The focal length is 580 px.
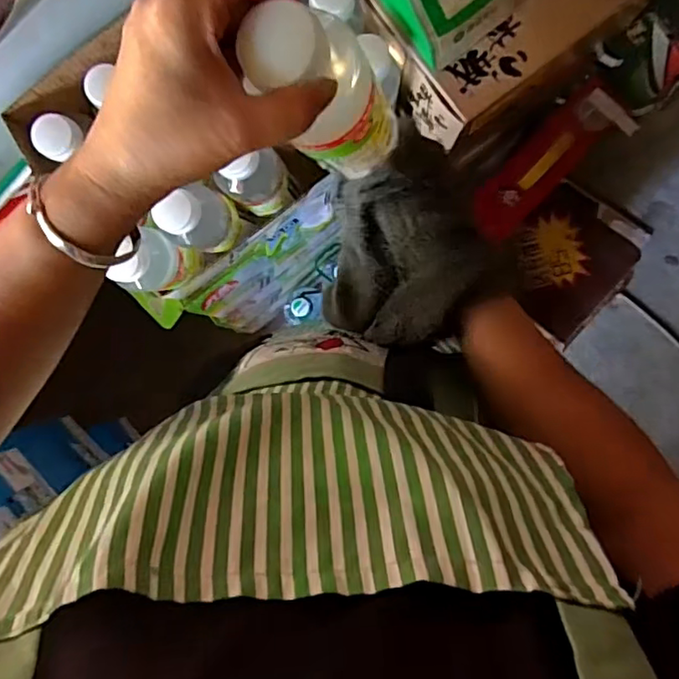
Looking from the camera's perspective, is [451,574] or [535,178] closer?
[451,574]

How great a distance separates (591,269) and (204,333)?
76.5cm

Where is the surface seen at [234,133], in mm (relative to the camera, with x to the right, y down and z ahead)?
(-46, -91, 251)

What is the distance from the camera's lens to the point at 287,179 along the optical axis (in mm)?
611

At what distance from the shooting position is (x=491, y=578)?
0.674 feet

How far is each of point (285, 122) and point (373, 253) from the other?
0.626ft

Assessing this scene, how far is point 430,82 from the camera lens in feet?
1.818

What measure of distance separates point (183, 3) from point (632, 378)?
1205 mm

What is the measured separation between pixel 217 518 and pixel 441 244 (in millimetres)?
249

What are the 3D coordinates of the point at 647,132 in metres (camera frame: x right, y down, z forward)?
(0.645, -0.435, 1.211)

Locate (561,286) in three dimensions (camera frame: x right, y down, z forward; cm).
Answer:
(40.4, -9.8, 106.7)

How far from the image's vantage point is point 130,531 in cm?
20.6

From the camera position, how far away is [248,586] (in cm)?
20.6

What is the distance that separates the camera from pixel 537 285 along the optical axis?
106.3 centimetres

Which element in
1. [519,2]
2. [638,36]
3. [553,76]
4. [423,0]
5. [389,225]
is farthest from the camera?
[553,76]

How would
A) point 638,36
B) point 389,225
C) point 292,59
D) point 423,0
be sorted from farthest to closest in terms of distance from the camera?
point 638,36, point 423,0, point 389,225, point 292,59

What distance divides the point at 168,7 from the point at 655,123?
123.8 centimetres

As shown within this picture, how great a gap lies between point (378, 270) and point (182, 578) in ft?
0.931

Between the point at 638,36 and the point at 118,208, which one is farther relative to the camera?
the point at 638,36

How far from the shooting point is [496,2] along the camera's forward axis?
1.699 ft

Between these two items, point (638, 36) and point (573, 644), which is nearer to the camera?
point (573, 644)

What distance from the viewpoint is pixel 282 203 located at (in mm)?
628

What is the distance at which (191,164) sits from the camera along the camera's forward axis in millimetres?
257
